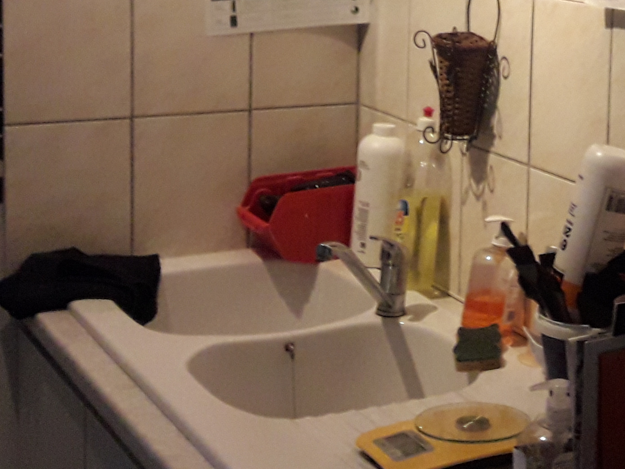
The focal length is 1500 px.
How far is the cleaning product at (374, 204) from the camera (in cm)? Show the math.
Opposite edges: (385, 122), (371, 268)
Physical size: about 24.4 cm
Size in pixels = sqrt((385 - 371)^2 + (268 - 122)^2) = 147 px
Distance = focal length * physical size / size in pixels = 1500 * 24.4 / 147 = 249.0 cm
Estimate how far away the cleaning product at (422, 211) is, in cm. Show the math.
Opposite edges: (430, 106), (415, 289)
Physical size: about 29.1 cm
Size in pixels = sqrt((430 - 415)^2 + (289 - 106)^2) = 184 px
Distance = focal length * physical size / size in pixels = 1500 * 29.1 / 184 = 237.2 cm
